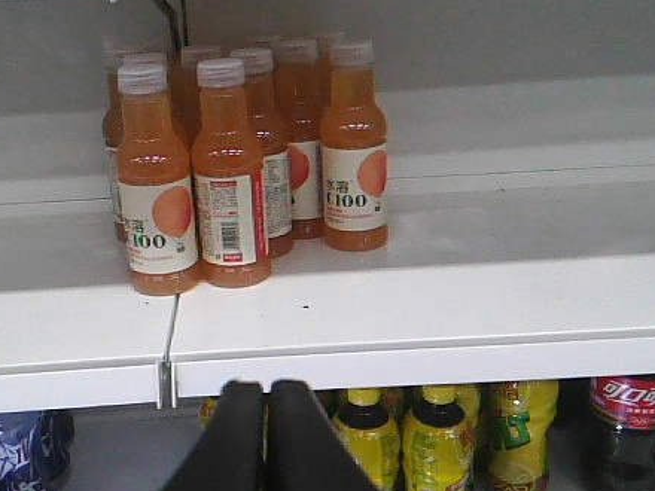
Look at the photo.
1. Give me the depth of the spot at (x=518, y=0).
a: 81.8 centimeters
b: 130.0 centimeters
a
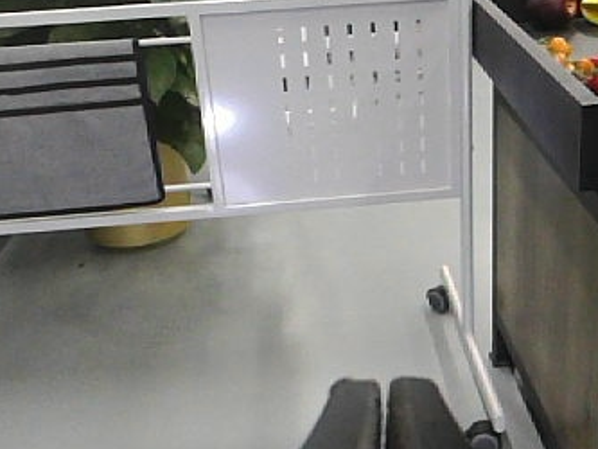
2. Give me the depth of the spot at (x=340, y=277).
a: 87.5 centimeters
b: 139.0 centimeters
c: 220.9 centimeters
c
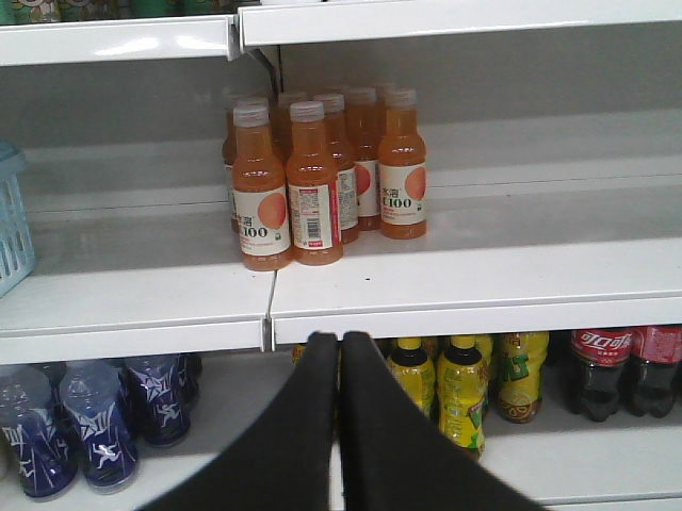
3. Give me the depth of the spot at (x=632, y=217).
a: 51.7 centimeters
b: 35.6 centimeters
c: 24.5 centimeters
d: 75.2 centimeters
d
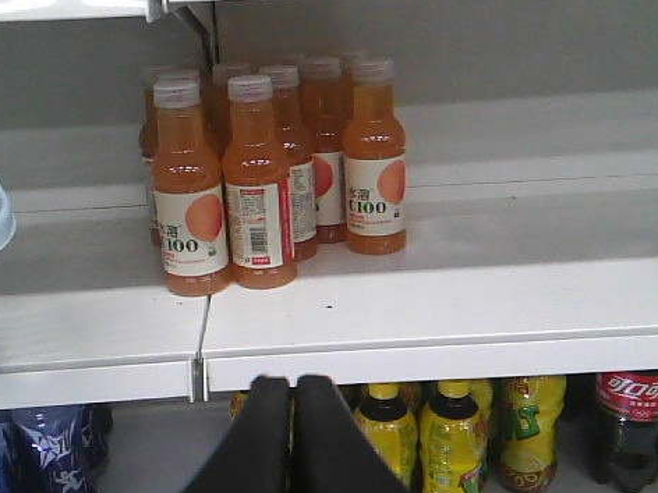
4. Give me the depth of the spot at (x=25, y=488).
a: 32.9 centimeters
b: 49.8 centimeters
c: 21.8 centimeters
d: 75.2 centimeters
d
